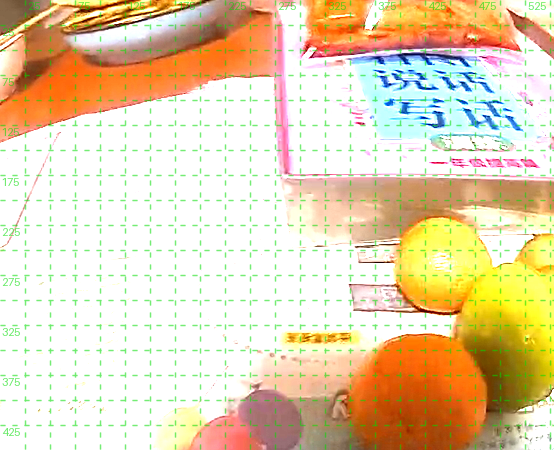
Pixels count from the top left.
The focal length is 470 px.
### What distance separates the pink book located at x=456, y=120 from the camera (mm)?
Roughly 270 mm.

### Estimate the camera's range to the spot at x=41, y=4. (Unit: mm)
Roughly 1171 mm.

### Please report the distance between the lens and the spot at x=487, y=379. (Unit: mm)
Roughly 132 mm.

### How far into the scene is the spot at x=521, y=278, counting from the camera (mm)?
Roughly 141 mm.

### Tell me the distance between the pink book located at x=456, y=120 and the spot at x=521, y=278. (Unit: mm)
Roughly 156 mm.

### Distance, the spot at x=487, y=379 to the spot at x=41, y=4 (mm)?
Roughly 1495 mm.

